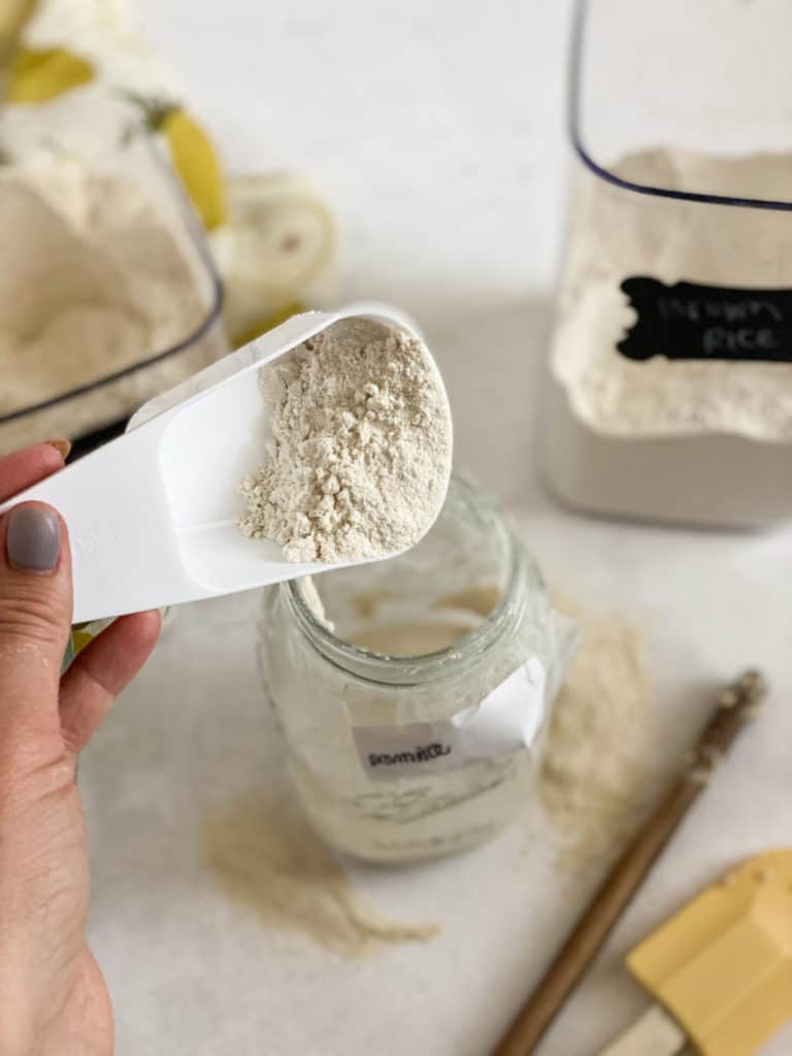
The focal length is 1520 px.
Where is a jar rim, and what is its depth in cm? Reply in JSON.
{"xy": [437, 658], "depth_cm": 40.5}
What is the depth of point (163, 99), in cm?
57.2
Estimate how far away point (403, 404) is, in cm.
38.5
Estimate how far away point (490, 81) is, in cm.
65.8
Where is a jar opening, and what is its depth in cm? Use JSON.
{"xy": [419, 599], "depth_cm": 49.5}
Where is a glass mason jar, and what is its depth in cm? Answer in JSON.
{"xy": [415, 689], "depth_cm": 41.2}
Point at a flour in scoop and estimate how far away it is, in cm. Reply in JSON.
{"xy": [352, 446], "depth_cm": 38.5}
